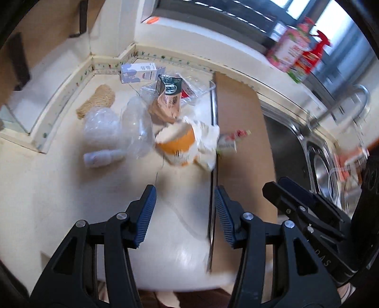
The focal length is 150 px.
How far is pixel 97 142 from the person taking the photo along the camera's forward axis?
0.195 metres

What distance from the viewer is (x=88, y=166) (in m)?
0.180

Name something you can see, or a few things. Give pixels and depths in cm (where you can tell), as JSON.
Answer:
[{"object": "brown snack bag", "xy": [167, 99], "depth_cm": 23.0}, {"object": "small red-and-green wrapper", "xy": [233, 139], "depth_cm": 24.2}, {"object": "cream counter", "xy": [59, 194]}, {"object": "small white bottle", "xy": [102, 157], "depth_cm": 18.8}, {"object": "white carton", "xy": [139, 72], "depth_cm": 28.0}, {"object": "orange-and-white paper cup", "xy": [177, 142], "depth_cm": 19.2}]

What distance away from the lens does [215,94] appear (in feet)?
1.135

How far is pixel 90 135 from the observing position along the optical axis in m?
0.182

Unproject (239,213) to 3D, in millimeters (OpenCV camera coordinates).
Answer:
(32, 39, 79)

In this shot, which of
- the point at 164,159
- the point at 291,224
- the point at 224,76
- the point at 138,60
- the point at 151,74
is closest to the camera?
the point at 291,224

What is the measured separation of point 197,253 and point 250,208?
0.126 metres

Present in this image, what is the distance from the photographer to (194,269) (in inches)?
6.73

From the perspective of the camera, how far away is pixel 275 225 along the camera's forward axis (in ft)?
0.223

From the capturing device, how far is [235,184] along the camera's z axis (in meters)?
0.250

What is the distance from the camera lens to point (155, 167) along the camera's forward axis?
231mm

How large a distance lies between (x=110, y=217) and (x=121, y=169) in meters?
0.076

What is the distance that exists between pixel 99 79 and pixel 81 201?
274 mm

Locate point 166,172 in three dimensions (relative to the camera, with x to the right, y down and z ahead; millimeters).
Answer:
(-32, 38, 232)

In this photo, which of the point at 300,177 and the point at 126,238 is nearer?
the point at 126,238

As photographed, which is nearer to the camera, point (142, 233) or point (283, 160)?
point (142, 233)

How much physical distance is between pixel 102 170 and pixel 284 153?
2.035ft
